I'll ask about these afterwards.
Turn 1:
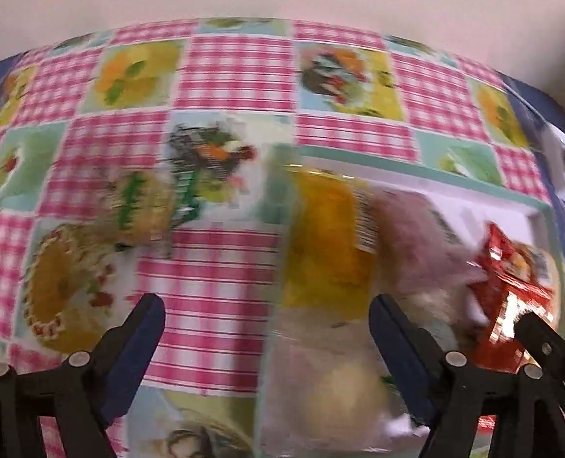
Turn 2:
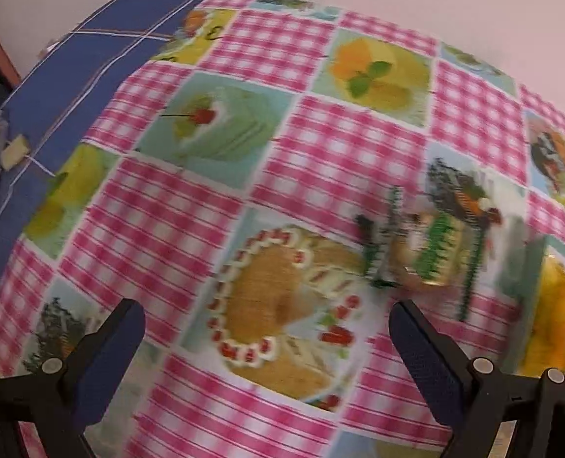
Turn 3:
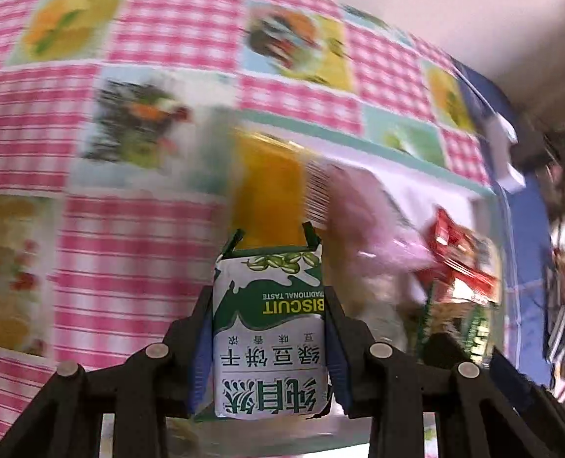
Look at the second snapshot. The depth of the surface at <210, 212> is 22.7 centimeters.
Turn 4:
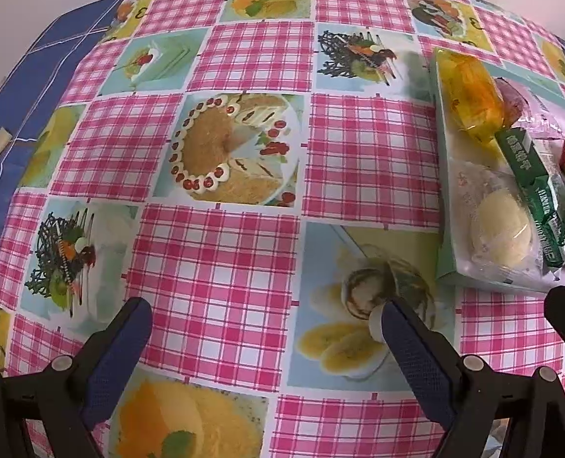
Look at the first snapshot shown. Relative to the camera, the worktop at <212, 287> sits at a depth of 21.7 centimeters.
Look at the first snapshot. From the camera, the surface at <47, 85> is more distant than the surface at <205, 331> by 7.8 centimeters.
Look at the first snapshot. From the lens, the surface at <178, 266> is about 22.1 centimeters away.
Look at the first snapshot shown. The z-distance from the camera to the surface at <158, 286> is 21.4 centimeters.
